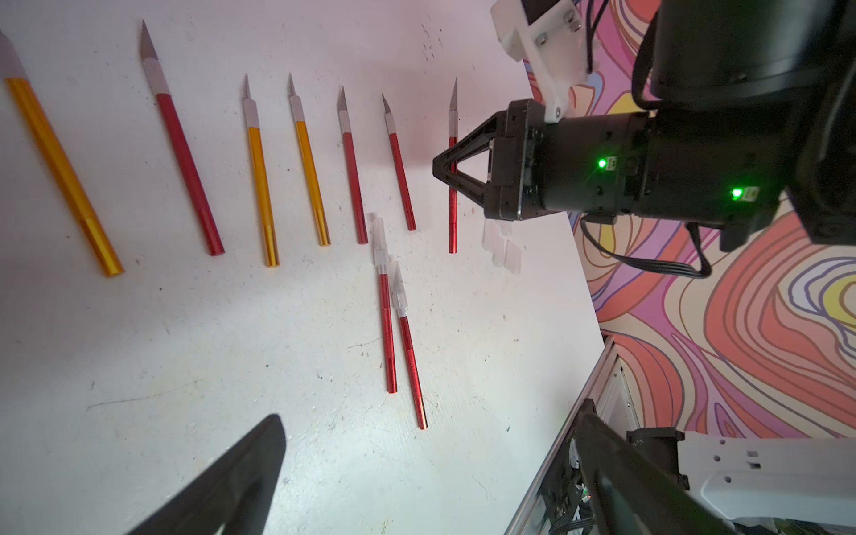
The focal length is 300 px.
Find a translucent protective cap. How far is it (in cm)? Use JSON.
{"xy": [379, 236], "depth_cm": 26.5}
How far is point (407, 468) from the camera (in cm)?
25.0
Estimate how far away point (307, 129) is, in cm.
24.4
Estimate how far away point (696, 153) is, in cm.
15.7
